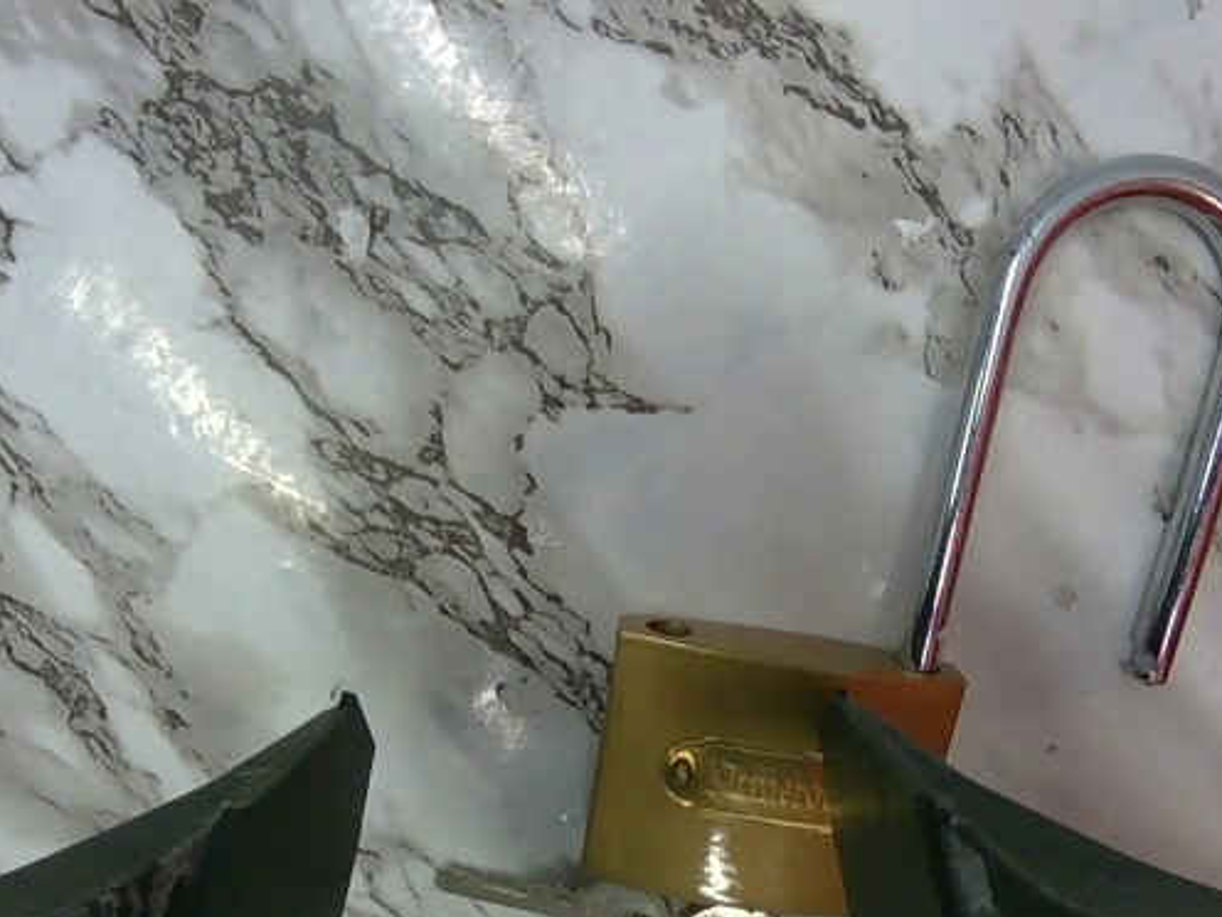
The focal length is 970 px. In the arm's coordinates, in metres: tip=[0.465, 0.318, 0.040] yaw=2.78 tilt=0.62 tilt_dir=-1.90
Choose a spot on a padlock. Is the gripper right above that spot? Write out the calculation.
Padlock: at (710, 787)
Where the gripper would land: (595, 708)
Gap right in the picture ≈ 0.019 m
Gap up in the picture ≈ -0.013 m
Picture right, in the arm's axes = (cos(yaw), sin(yaw)) = (cos(2.78), sin(2.78)) = (-0.935, 0.354)
Picture up, in the arm's axes = (-sin(yaw), cos(yaw)) = (-0.354, -0.935)
Move = gap right · picture right + gap up · picture up = 0.019 · (-0.935, 0.354) + (-0.013) · (-0.354, -0.935) = (-0.013, 0.019) m
Goal = tip + move = (0.465, 0.318) + (-0.013, 0.019) = (0.452, 0.337) m
Length of the move = √((-0.013)² + 0.019²) = 0.023 m
Lined up (within 0.02 m)? 0.023 ≥ 0.02, so no
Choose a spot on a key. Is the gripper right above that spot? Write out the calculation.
Key: at (607, 913)
Where the gripper would land: (595, 708)
Gap right in the picture ≈ 0.001 m
Gap up in the picture ≈ -0.045 m
Picture right, in the arm's axes = (cos(yaw), sin(yaw)) = (cos(2.78), sin(2.78)) = (-0.935, 0.354)
Picture up, in the arm's axes = (-sin(yaw), cos(yaw)) = (-0.354, -0.935)
Move = gap right · picture right + gap up · picture up = 0.001 · (-0.935, 0.354) + (-0.045) · (-0.354, -0.935) = (0.015, 0.042) m
Goal = tip + move = (0.465, 0.318) + (0.015, 0.042) = (0.480, 0.360) m
Length of the move = √(0.015² + 0.042²) = 0.045 m
Lined up (within 0.02 m)? 0.045 ≥ 0.02, so no
